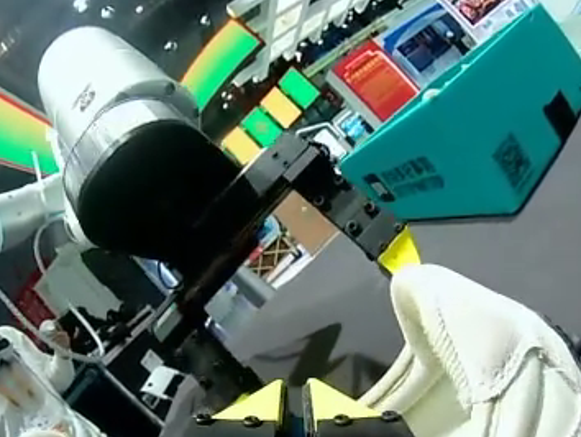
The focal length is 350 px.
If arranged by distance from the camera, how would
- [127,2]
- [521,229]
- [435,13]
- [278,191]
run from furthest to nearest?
[435,13] → [127,2] → [521,229] → [278,191]

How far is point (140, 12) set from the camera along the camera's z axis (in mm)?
4337

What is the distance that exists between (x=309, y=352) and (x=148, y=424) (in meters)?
1.81

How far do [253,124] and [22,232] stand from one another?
6676mm

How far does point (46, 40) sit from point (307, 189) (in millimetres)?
5737

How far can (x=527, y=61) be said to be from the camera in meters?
0.30

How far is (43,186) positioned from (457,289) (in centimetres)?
67.8

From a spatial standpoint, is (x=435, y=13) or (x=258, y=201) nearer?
(x=258, y=201)

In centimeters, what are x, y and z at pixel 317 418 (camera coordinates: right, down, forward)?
(0.7, 5.5, 8.5)

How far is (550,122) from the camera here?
0.30 meters

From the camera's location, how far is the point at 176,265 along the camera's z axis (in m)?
0.18

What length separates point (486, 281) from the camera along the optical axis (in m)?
0.26

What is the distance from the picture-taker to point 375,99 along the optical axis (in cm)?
632.2

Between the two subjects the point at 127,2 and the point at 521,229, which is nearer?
the point at 521,229

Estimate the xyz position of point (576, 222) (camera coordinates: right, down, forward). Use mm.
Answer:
(223, -4, 204)

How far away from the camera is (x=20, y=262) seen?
153.82 inches

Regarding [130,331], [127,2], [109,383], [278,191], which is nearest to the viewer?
[278,191]

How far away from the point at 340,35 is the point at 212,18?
302.1cm

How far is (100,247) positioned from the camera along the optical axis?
5.50 inches

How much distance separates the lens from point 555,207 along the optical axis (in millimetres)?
243

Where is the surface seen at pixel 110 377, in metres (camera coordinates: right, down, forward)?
(-1.033, 0.871, 1.639)

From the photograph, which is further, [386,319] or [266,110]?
[266,110]

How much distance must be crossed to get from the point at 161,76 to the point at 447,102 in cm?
23.7
